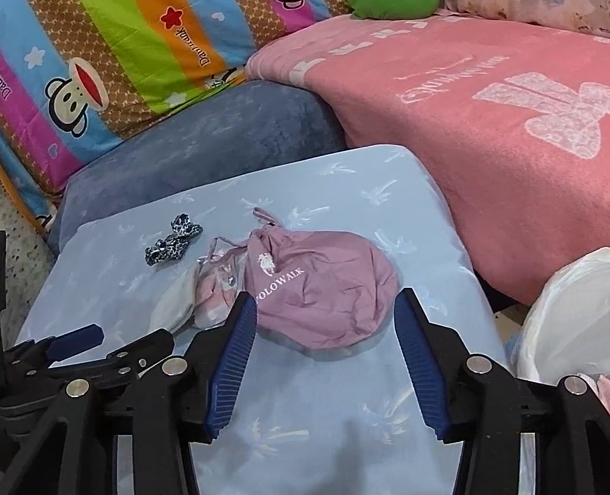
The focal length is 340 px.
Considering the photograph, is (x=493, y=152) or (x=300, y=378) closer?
(x=300, y=378)

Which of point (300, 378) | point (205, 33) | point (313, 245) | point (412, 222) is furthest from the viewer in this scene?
point (205, 33)

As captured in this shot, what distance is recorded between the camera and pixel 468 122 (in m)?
0.393

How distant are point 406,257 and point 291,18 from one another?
1.001 metres

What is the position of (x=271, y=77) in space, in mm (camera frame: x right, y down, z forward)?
(-101, -487, 901)

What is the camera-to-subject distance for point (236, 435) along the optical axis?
24.5cm

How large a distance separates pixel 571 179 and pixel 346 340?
290 mm

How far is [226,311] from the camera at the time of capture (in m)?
0.328

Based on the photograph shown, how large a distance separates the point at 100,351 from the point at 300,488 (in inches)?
11.20

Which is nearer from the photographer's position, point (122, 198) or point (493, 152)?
point (493, 152)

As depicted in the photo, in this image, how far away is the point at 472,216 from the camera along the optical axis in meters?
0.451

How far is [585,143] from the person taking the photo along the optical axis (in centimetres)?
29.2

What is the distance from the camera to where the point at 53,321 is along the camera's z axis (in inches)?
16.41

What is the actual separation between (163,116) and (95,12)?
405 mm

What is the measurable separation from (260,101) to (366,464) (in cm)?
82.0

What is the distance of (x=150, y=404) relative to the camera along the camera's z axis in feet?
0.225

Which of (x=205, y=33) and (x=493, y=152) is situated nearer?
(x=493, y=152)

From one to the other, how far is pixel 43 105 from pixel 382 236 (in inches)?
37.73

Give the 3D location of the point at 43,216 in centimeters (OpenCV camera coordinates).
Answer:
(-85.5, -7.9, 87.4)

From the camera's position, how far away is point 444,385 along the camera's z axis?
7.6cm

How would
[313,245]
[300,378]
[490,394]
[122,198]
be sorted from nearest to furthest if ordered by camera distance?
[490,394] → [300,378] → [313,245] → [122,198]

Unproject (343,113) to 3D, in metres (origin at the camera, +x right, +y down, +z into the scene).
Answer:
(0.078, -0.278, 0.672)

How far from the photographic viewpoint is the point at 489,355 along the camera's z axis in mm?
231
